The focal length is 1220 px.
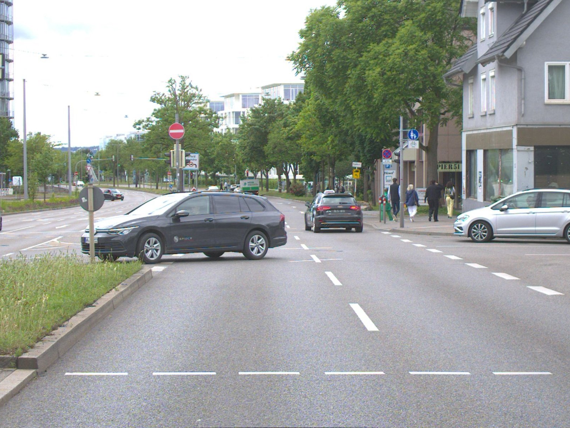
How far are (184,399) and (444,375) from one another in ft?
8.06

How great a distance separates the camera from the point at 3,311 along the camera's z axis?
36.5 feet

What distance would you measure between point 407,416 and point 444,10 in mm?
52216

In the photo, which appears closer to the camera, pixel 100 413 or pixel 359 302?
pixel 100 413

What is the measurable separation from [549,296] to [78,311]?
7.68 metres

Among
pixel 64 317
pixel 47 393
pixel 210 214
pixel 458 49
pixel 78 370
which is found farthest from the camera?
pixel 458 49

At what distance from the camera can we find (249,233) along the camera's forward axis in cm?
2574

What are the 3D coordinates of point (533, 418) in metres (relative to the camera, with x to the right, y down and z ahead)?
(1.70, 1.39, 8.39)

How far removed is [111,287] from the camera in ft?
51.8

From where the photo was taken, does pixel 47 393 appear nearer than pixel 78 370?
Yes

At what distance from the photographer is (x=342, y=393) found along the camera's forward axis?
9.29 m

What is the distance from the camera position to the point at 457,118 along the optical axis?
6054 cm

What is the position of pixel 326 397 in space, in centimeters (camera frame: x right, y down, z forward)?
(31, 135, 909)

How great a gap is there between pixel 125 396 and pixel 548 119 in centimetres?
3653

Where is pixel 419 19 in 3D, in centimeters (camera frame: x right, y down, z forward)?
(690, -991, 6254)

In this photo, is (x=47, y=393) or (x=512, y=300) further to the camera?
(x=512, y=300)

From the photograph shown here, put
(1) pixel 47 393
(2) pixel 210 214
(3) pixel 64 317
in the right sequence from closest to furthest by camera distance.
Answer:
(1) pixel 47 393 < (3) pixel 64 317 < (2) pixel 210 214

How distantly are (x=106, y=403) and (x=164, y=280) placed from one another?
11.0 m

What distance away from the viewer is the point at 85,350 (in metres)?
11.4

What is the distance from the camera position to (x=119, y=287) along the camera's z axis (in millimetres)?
15904

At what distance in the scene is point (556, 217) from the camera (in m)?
34.5

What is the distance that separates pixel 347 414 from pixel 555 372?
2.75 m

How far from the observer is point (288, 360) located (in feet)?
35.6
